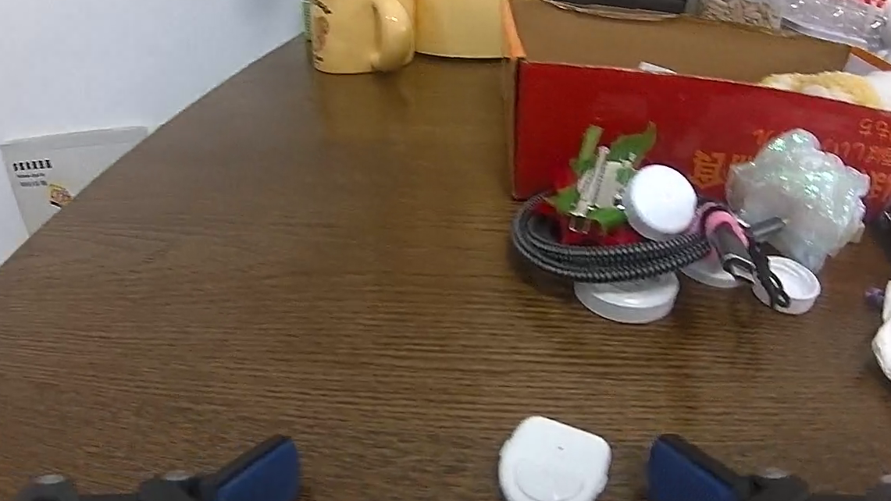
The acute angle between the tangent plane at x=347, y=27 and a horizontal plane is 89°.
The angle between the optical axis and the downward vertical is 57°.
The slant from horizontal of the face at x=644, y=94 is 89°.
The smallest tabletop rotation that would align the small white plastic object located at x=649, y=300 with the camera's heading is 89°.
